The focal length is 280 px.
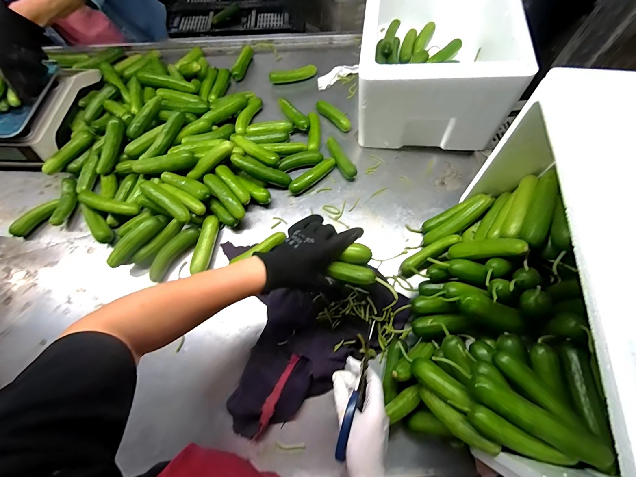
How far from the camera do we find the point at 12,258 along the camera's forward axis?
23.84 inches

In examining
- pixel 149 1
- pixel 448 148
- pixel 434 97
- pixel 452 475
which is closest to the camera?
pixel 452 475

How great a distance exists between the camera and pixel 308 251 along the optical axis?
38.5cm

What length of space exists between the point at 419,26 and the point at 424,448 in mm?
993

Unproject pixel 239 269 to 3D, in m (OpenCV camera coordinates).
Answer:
(-0.103, 0.040, 0.368)

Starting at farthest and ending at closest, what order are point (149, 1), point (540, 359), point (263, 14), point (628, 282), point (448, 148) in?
point (263, 14)
point (149, 1)
point (448, 148)
point (540, 359)
point (628, 282)

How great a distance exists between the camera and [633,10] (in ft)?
1.239

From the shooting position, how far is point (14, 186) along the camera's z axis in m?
0.675

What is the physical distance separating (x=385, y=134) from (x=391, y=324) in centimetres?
40.4

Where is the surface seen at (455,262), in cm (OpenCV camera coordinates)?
(22.6, 3.9, 46.3)

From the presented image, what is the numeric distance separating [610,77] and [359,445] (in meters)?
0.505

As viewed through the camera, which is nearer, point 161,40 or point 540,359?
point 540,359

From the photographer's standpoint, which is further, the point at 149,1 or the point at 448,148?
the point at 149,1

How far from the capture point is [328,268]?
0.407 meters

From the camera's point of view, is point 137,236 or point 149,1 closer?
point 137,236

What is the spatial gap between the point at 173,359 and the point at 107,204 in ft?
1.108

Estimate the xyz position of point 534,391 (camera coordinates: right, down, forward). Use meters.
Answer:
(0.275, 0.194, 0.357)

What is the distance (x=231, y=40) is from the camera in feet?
2.936

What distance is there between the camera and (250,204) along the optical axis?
0.612 meters

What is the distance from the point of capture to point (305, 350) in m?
0.478

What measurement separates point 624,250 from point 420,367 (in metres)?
0.270

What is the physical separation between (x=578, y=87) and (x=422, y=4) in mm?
632

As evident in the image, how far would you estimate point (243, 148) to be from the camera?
0.624 meters
